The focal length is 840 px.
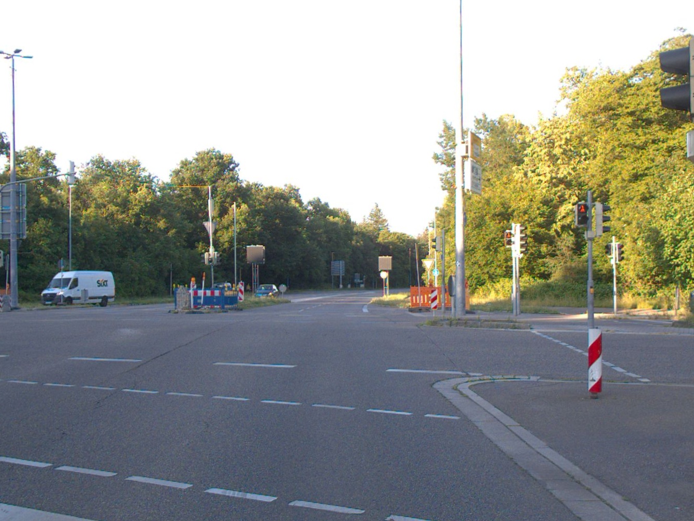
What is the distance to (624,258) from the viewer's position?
49.3 m

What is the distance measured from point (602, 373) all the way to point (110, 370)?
25.0 ft

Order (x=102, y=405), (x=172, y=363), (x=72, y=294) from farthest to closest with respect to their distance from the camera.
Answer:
(x=72, y=294) → (x=172, y=363) → (x=102, y=405)

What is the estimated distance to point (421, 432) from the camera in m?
8.13

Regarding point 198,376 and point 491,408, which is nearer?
point 491,408

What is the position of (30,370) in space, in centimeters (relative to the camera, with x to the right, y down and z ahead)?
(-507, 169, 1332)

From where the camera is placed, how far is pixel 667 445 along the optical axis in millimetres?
7410

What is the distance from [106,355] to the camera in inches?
628

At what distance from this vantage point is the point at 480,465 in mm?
6810

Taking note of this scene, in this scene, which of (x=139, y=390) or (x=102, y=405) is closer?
(x=102, y=405)

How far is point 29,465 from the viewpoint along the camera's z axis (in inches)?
264

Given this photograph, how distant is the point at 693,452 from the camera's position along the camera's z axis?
7.03 metres

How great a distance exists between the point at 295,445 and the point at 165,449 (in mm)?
1156

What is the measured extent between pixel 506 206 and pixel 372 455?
56483mm

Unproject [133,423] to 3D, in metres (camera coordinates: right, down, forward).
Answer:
(-2.21, 1.61, 8.62)

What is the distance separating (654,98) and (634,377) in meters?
44.6

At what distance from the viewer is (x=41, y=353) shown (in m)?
16.4

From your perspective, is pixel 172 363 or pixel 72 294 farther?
pixel 72 294

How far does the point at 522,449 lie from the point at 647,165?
151ft

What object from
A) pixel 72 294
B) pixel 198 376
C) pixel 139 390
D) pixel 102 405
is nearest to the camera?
pixel 102 405

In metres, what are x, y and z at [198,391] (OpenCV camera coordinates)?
(-1.94, 1.62, 10.86)

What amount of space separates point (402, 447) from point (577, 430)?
1.91 m

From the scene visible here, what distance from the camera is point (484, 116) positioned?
257 ft
